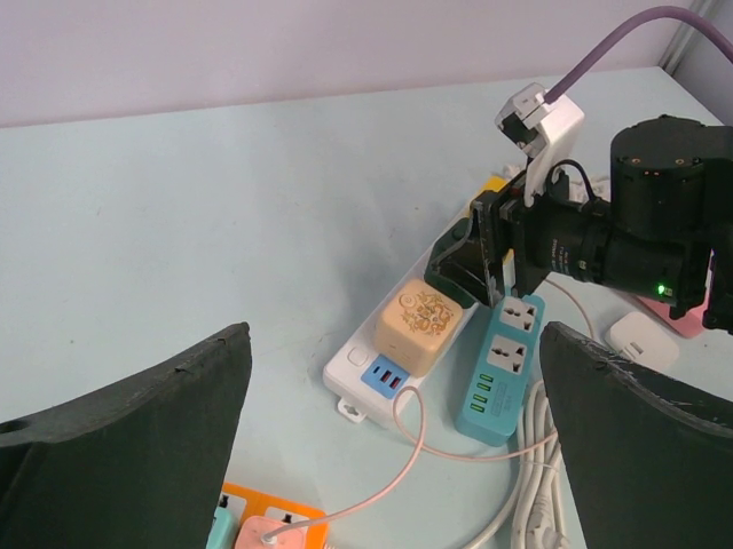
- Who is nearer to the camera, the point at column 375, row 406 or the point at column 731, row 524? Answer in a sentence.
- Between the point at column 375, row 406 and the point at column 731, row 524, the one more in the foreground is the point at column 731, row 524.
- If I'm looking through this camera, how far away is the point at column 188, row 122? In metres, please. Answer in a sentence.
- From the viewpoint of this photo, the point at column 188, row 122 is 0.671 m away.
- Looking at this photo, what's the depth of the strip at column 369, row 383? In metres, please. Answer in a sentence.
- The strip at column 369, row 383 sits 0.431 m from the camera.
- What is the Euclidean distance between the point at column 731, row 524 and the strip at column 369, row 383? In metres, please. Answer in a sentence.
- From the point at column 731, row 524 to the strip at column 369, row 383 it is 0.378 m.
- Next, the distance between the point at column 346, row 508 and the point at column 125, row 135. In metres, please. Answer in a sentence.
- A straight line from the point at column 346, row 508 to the point at column 125, row 135 would be 0.530 m long.
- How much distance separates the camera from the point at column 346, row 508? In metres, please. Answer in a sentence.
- Looking through the camera, the point at column 346, row 508 is about 0.400 m away.
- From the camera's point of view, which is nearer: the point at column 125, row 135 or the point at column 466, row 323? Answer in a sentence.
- For the point at column 125, row 135 versus the point at column 466, row 323, closer to the camera is the point at column 466, row 323.
